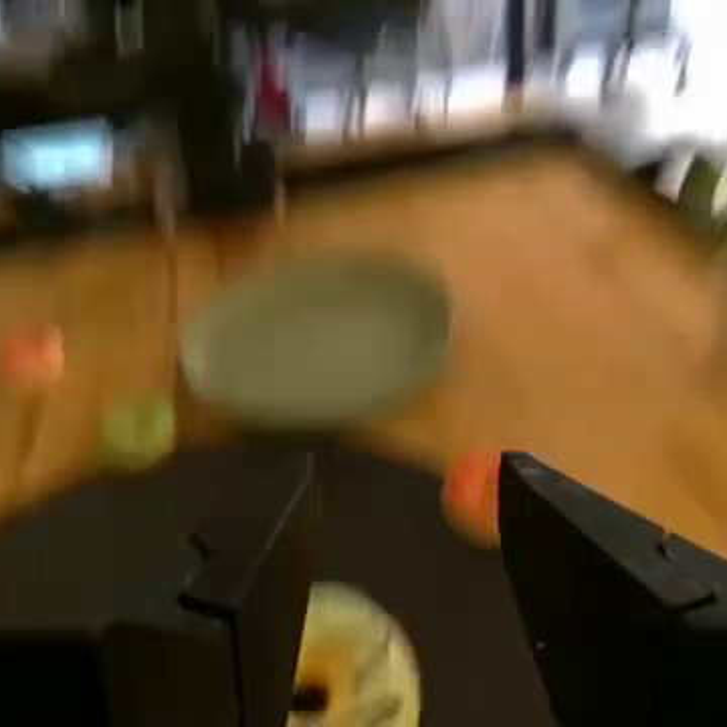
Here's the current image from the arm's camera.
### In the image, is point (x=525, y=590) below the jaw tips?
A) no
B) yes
B) yes

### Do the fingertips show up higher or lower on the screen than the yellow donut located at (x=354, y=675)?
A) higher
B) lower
A) higher

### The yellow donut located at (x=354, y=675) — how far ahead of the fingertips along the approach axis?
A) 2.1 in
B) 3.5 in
B) 3.5 in

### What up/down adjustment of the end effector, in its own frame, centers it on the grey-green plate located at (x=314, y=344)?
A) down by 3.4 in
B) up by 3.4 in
A) down by 3.4 in

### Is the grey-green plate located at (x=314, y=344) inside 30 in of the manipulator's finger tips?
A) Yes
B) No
A) Yes

